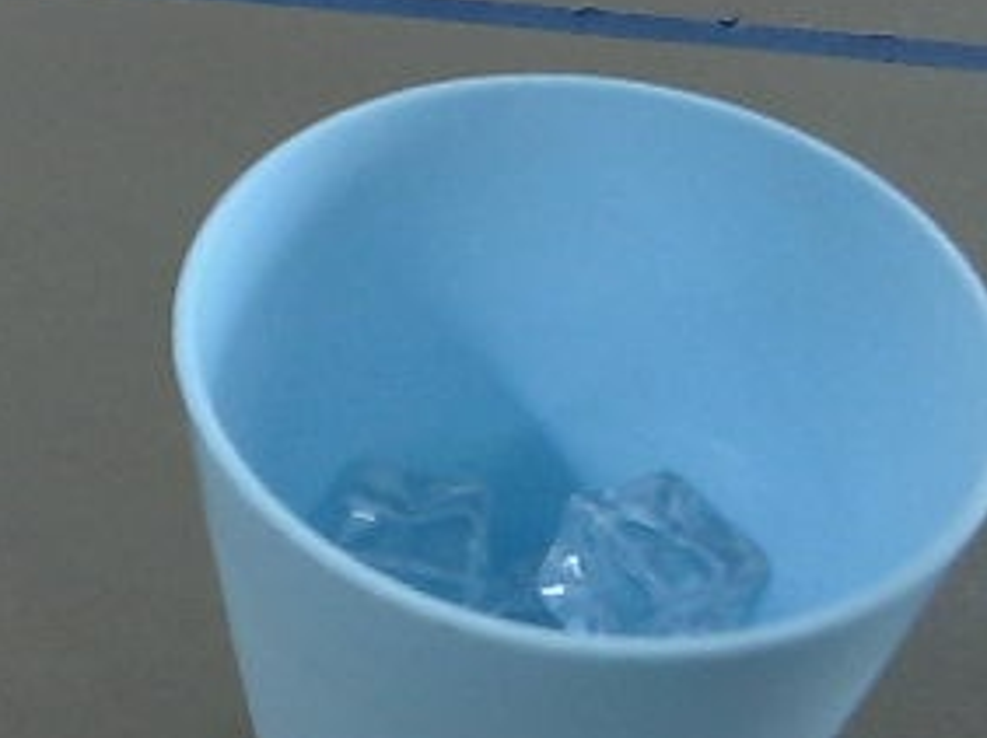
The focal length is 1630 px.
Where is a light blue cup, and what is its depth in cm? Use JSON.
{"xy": [554, 285], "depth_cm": 19.2}
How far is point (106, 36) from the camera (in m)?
0.34
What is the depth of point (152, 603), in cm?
23.2
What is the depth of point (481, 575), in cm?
19.7
